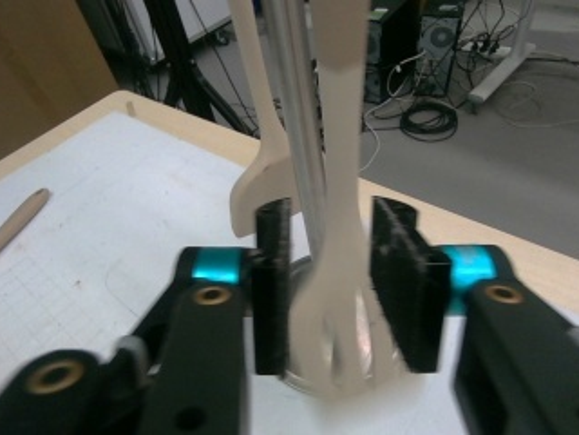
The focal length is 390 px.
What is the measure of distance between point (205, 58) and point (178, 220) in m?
2.063

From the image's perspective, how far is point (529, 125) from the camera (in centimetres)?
145.8

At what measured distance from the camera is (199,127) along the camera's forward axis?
0.647m

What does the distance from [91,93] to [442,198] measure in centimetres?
167.0

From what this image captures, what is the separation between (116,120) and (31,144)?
157 millimetres

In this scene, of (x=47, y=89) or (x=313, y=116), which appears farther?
(x=47, y=89)

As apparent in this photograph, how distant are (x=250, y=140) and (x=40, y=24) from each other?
157.4 cm

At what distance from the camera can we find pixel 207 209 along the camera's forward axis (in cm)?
49.9

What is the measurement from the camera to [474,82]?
5.552 feet

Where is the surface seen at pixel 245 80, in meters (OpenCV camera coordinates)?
(-0.230, -0.710, 2.042)

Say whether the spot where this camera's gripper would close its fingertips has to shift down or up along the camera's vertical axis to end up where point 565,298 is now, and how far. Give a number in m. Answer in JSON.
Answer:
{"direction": "down", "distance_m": 0.069}

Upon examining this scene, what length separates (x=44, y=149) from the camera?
2.202ft

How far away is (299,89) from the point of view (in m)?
0.197

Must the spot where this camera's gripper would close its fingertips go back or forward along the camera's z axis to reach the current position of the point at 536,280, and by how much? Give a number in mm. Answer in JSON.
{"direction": "forward", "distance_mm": 263}

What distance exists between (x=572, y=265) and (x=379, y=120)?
1.329m

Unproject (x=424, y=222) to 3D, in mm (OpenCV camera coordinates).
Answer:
(151, 5, 441)

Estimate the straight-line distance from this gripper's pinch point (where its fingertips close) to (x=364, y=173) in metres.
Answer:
1.362

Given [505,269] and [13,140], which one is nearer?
[505,269]

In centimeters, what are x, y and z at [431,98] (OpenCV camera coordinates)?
(59.6, -49.8, 164.2)

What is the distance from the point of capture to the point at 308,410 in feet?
1.046

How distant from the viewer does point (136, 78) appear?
1405 mm

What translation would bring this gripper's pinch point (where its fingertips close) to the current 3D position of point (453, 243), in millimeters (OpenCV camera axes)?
(163, 21, 301)

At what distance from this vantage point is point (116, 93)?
79.4 cm

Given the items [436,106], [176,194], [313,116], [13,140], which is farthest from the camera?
[13,140]

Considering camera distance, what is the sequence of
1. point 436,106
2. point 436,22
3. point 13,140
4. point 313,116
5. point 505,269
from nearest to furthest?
point 505,269 → point 313,116 → point 436,22 → point 436,106 → point 13,140

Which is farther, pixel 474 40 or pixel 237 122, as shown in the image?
pixel 474 40

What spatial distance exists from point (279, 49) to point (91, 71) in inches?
79.15
